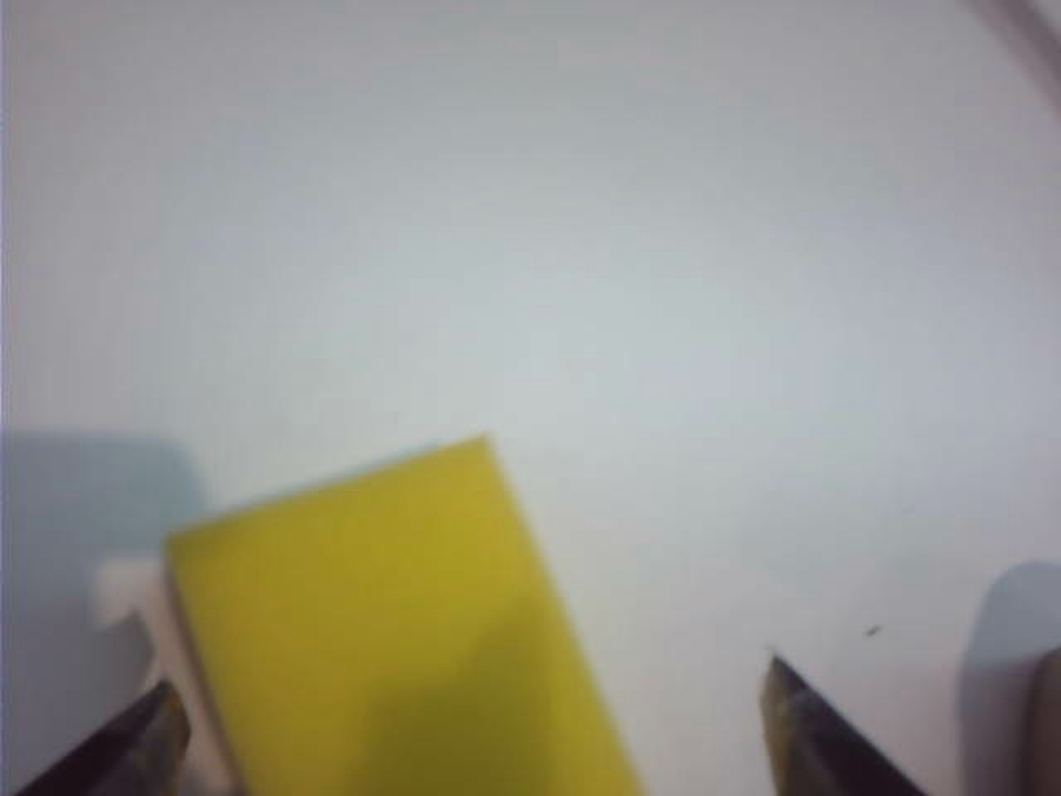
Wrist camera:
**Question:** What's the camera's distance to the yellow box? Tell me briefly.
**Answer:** Roughly 15.5 centimeters from the viewpoint.

